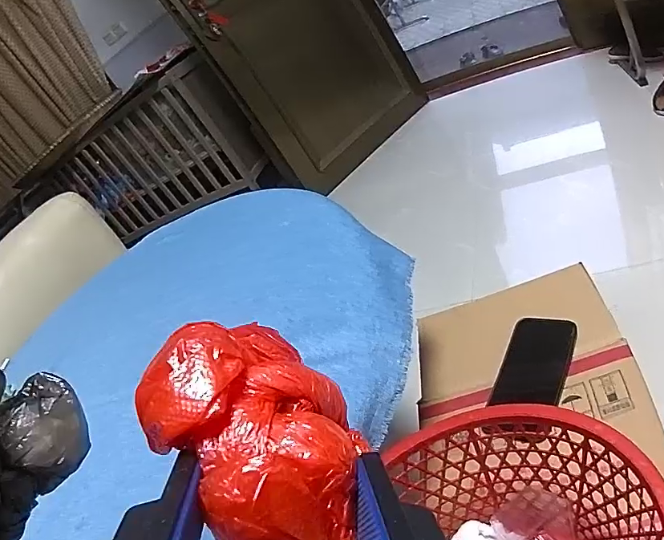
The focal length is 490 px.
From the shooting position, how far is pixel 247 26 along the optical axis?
1.832m

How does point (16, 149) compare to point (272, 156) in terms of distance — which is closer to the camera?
point (272, 156)

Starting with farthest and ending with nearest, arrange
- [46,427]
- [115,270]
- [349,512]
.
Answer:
[115,270] > [46,427] > [349,512]

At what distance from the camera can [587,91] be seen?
179.0 centimetres

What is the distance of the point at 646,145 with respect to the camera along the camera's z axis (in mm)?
1352

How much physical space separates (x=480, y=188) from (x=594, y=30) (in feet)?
4.237

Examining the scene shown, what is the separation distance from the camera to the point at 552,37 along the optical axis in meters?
2.392

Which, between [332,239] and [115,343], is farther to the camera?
[115,343]

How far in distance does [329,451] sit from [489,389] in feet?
1.477

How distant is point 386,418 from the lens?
1.115 feet

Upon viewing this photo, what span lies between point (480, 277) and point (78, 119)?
2.870 m

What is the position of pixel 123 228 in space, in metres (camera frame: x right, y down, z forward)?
(-1.192, -0.263, 2.666)

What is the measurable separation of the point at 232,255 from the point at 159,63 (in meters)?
1.858

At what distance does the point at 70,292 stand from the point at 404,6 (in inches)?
96.32

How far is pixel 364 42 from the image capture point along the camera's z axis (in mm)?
2218

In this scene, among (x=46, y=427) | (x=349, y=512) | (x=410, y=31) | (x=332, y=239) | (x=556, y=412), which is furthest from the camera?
(x=410, y=31)

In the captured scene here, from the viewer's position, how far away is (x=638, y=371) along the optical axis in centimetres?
43.6

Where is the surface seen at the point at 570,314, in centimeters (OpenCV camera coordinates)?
(27.8, 4.4, 52.4)

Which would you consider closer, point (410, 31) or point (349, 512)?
point (349, 512)

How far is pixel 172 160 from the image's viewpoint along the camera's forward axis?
2298mm

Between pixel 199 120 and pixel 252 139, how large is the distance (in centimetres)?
29.0

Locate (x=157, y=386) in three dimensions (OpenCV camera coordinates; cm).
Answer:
(-4.2, 2.8, 11.3)

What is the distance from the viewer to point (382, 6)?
99.74 inches
